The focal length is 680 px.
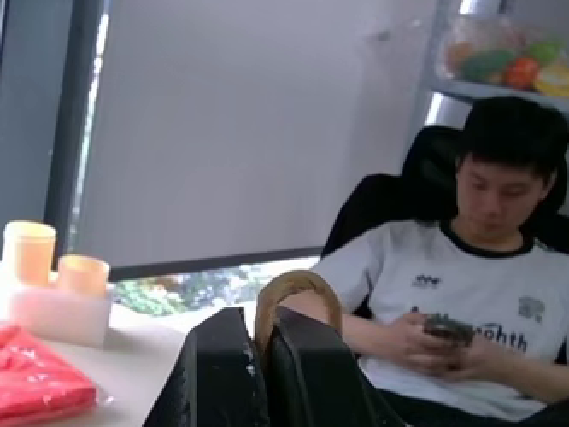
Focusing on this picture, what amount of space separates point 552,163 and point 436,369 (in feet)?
1.070

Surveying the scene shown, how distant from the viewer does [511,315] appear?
3.282ft

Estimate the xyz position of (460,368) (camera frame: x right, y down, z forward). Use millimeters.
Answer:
(242, 216, 956)

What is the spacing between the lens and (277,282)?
102 millimetres

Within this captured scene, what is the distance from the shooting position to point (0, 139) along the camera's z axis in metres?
0.974

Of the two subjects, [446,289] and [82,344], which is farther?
[446,289]

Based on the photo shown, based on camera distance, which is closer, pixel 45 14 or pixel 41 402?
pixel 41 402

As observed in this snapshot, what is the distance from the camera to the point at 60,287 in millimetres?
719

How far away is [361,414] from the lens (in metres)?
0.069

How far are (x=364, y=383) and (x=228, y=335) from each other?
0.061 feet

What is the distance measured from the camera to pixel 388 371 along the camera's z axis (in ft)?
3.153

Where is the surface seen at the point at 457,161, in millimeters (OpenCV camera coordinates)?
(250, -73, 1049)

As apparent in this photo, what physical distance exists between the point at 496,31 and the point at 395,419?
48.06 inches

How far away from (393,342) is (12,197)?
600mm

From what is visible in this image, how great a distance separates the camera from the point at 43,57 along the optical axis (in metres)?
0.961

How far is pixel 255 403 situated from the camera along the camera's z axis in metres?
0.070

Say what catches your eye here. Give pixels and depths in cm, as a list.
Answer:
- person [492, 306]: 100.1 cm

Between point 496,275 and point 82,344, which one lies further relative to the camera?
point 496,275
